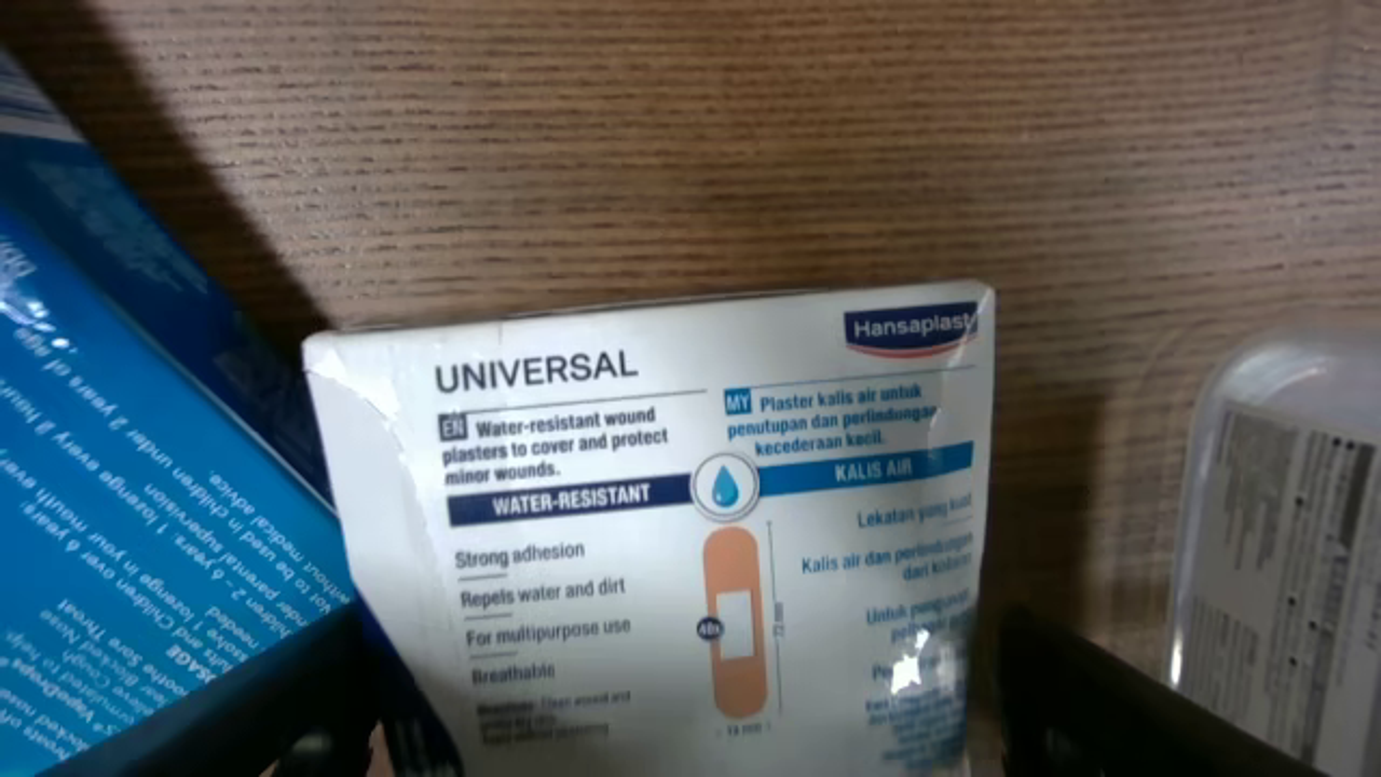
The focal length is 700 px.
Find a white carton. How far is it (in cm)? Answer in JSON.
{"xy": [663, 488], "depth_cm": 8.0}
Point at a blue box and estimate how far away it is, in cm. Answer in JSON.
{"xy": [175, 553], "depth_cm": 8.9}
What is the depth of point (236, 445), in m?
0.088
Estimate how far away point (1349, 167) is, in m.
0.124
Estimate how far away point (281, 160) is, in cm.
10.9
